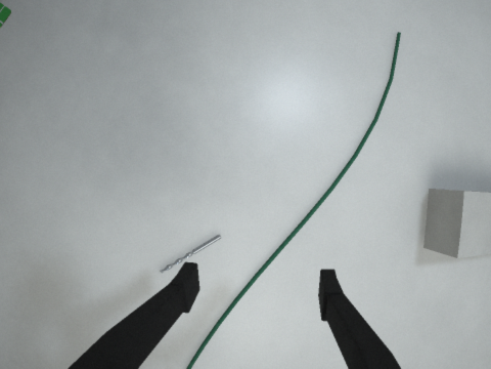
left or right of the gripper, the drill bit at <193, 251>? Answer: left
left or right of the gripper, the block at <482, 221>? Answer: right
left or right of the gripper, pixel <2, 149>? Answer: left
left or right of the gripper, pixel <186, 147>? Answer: left
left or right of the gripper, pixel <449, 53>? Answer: right
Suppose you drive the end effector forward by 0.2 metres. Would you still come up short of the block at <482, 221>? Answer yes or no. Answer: no
